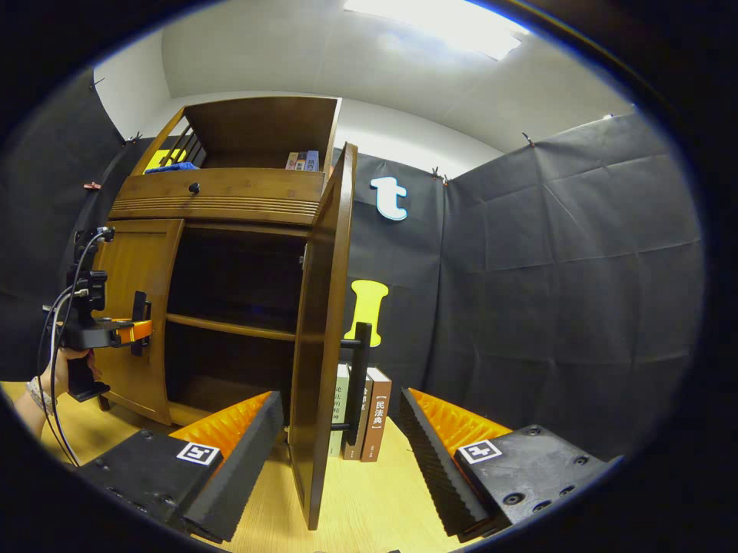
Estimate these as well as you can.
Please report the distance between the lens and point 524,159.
That's 30.0 inches.
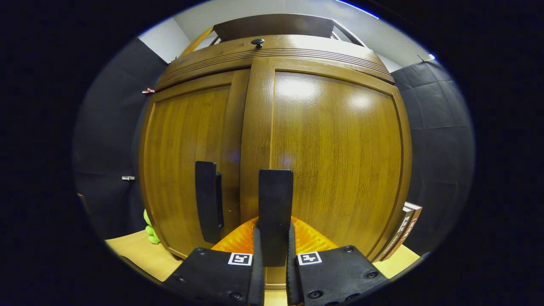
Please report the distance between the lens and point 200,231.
That's 7.6 inches.
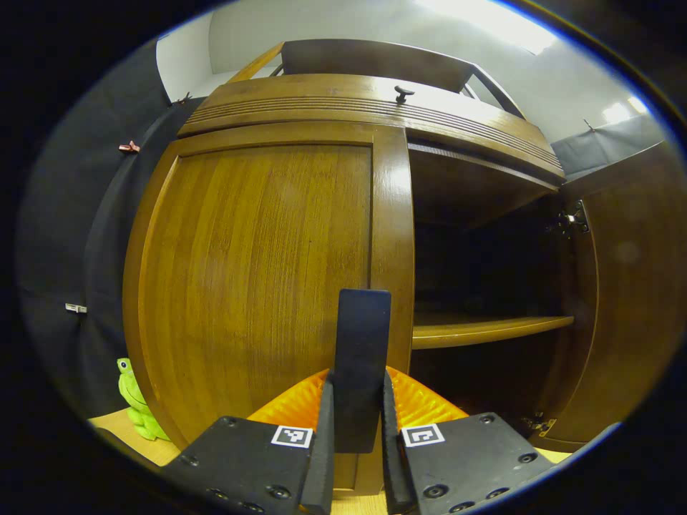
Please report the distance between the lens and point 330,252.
That's 6.7 inches.
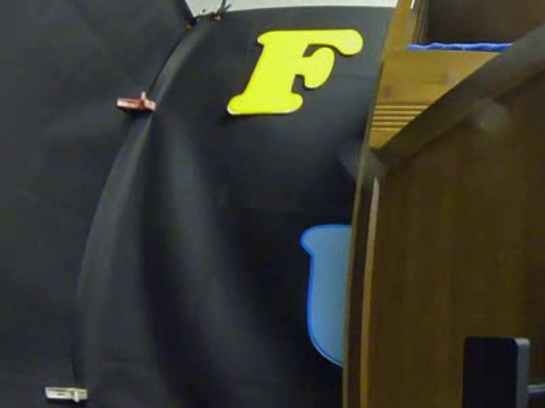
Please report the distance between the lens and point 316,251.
That's 32.6 inches.
